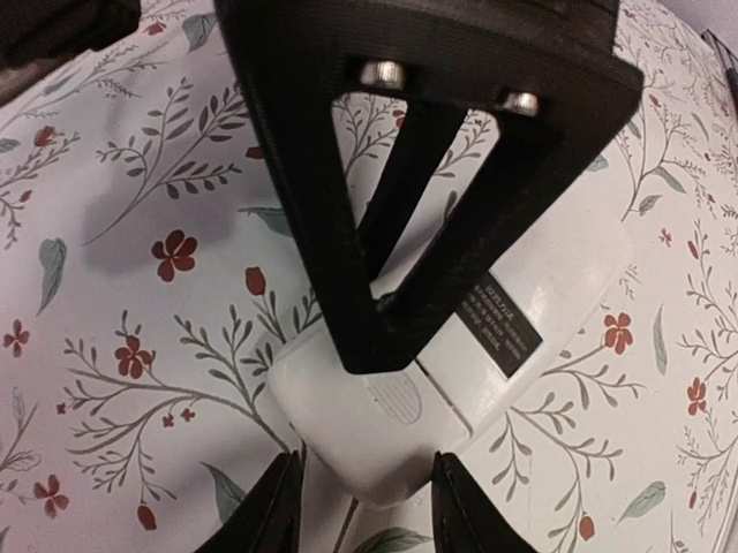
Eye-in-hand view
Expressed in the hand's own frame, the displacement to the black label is 35mm right, 31mm up and 32mm forward.
